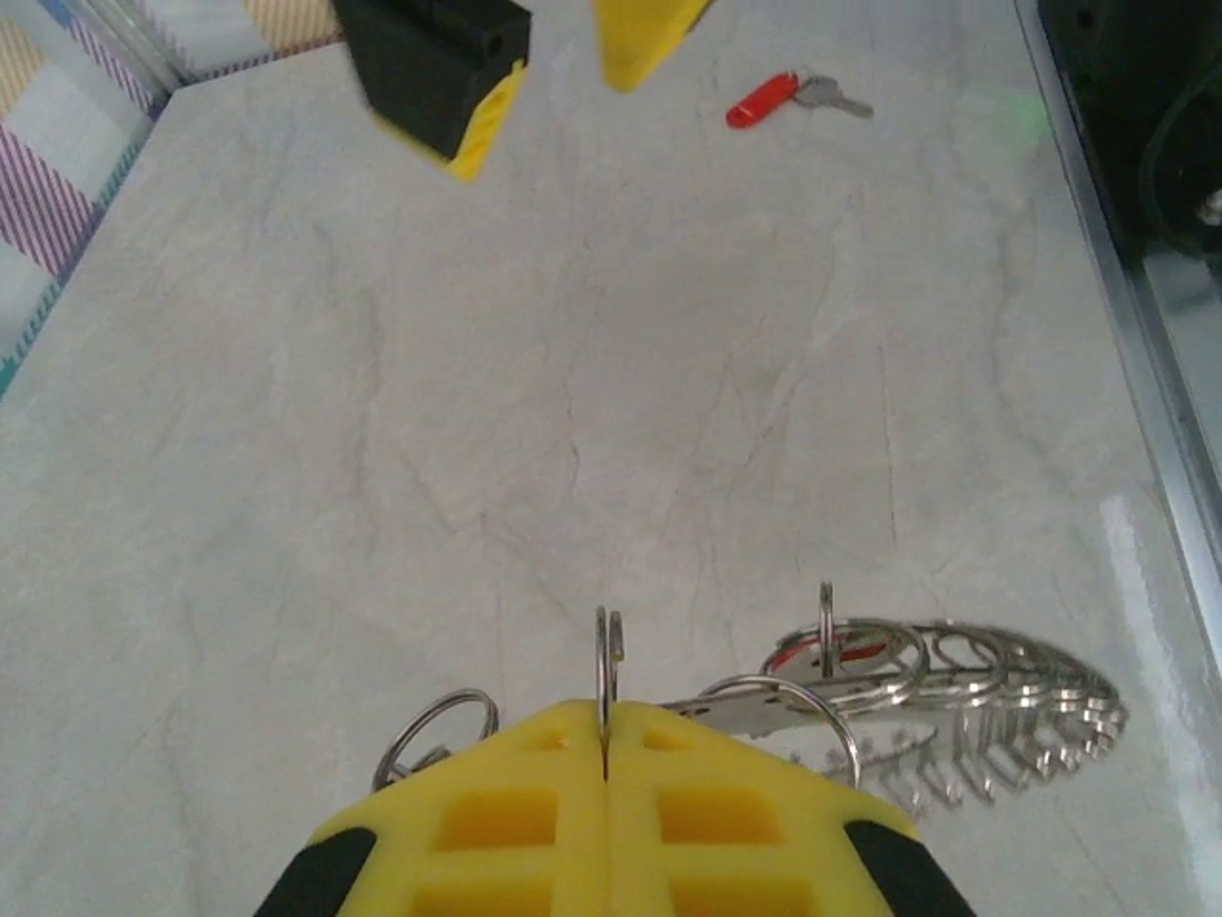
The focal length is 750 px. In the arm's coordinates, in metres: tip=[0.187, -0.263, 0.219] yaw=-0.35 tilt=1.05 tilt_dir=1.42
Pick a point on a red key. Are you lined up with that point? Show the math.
Red key: pixel (764, 98)
Spot straight below the gripper: (794, 861)
Gap right in the image ~ 0.041 m (measured parallel to the ground, though from here the point appears left of the landing spot)
Gap up in the image ~ 0.398 m
Image right, in the arm's axes = (cos(yaw), sin(yaw)) = (cos(-0.35), sin(-0.35)) = (0.939, -0.343)
Image up, in the arm's axes = (-sin(yaw), cos(yaw)) = (0.343, 0.939)
Move = gap right * image right + gap up * image up = 0.041 * (0.939, -0.343) + 0.398 * (0.343, 0.939) = (0.175, 0.360) m
Goal = tip + move = (0.187, -0.263) + (0.175, 0.360) = (0.362, 0.097) m
Length of the move = sqrt(0.175**2 + 0.360**2) = 0.400 m
Lined up (within 0.02 m)? 0.400 >= 0.02, so no
